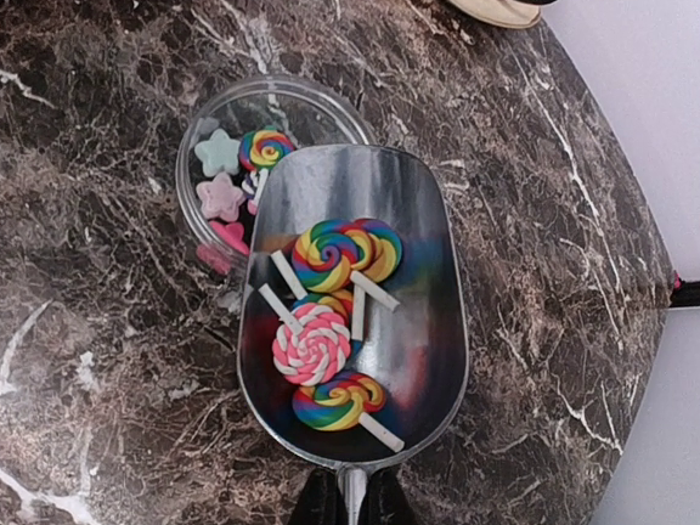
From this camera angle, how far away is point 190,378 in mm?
183

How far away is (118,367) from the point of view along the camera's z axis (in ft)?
0.55

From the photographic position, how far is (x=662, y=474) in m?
0.37

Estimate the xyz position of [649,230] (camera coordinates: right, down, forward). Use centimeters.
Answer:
(39.7, -4.5, 45.4)

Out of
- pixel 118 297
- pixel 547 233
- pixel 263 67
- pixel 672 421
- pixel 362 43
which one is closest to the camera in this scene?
pixel 118 297

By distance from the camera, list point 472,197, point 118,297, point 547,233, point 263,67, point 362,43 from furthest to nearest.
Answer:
point 547,233
point 472,197
point 362,43
point 263,67
point 118,297

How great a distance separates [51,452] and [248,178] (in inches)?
6.41

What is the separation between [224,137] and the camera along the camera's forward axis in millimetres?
192

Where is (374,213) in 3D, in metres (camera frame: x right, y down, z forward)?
(0.008, -0.016, 0.137)

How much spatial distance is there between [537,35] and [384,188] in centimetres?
37.9

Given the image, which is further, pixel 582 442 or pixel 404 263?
pixel 582 442

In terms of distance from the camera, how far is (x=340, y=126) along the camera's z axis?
0.24 meters

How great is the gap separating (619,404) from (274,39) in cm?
46.8

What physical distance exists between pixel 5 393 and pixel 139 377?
0.07 m

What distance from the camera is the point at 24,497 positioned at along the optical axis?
133mm

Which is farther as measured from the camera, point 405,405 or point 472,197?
point 472,197

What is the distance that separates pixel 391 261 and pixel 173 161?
12.9 cm

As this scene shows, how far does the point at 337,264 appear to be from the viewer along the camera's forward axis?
0.416 ft

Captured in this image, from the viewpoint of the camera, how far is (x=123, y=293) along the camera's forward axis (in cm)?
17.3

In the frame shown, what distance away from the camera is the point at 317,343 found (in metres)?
0.12

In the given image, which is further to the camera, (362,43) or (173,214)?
(362,43)

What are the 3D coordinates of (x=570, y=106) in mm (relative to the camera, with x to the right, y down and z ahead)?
(236, -169, 383)

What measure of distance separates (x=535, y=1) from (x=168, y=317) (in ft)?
1.21
